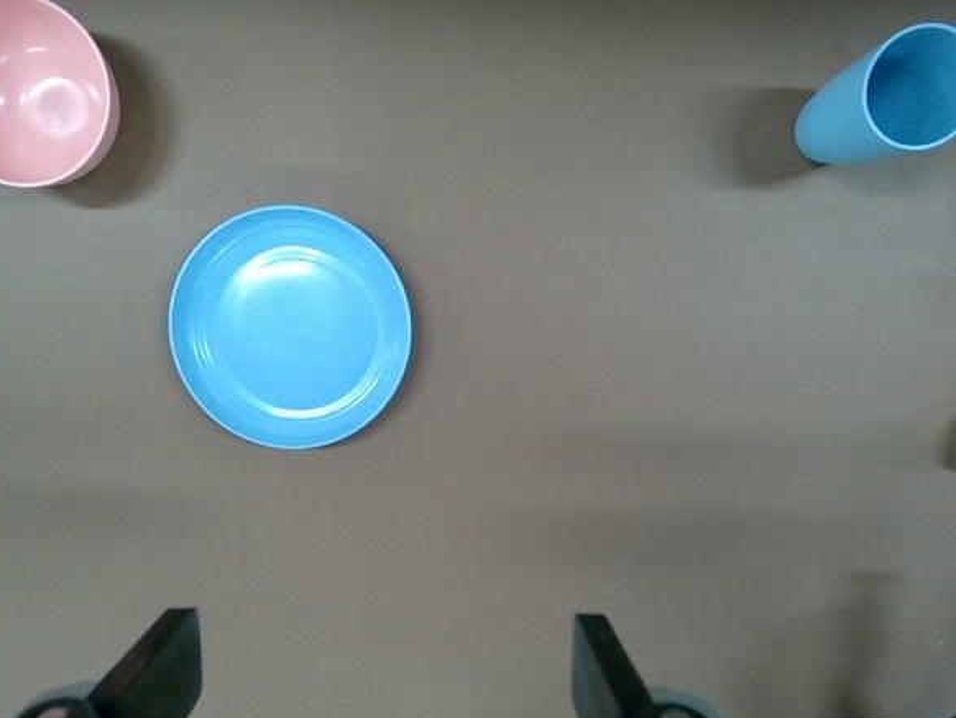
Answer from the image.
forward gap from the gripper tips along the gripper's axis to the blue plate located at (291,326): 389 mm
planar gripper move to the blue plate: left by 107 mm, then up by 75 mm
